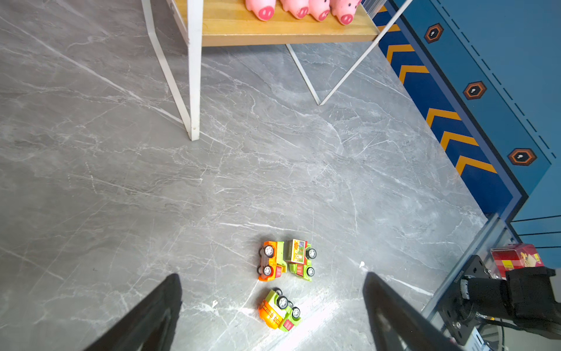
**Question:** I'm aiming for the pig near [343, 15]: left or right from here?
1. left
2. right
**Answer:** 2

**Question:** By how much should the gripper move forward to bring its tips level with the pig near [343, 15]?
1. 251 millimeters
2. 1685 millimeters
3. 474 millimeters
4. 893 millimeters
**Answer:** 1

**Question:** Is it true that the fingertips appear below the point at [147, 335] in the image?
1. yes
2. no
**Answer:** 2

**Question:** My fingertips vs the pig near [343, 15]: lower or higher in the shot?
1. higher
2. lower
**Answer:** 2

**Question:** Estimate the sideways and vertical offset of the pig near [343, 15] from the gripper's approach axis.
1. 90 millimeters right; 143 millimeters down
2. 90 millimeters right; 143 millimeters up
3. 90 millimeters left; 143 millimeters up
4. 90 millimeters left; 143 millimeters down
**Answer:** 2

